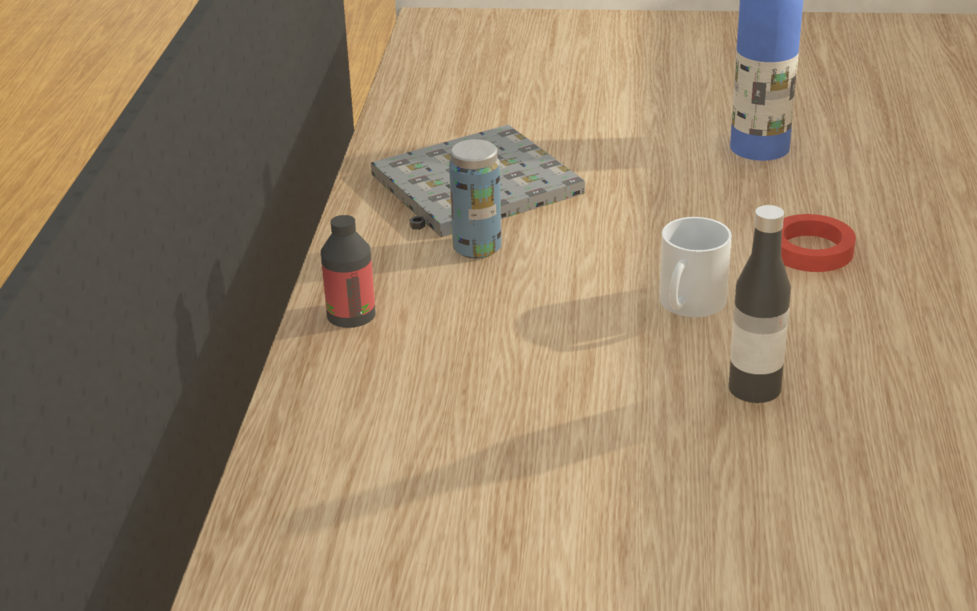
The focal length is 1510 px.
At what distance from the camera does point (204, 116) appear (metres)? 1.90 metres
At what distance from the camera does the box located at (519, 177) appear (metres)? 2.13 metres
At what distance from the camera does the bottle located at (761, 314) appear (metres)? 1.64 metres
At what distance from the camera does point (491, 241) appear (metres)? 1.98 metres
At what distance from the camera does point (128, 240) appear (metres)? 1.63 metres
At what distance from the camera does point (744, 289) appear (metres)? 1.64 metres
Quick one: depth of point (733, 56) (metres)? 2.52 metres
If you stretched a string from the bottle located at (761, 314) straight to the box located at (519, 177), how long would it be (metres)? 0.58 metres
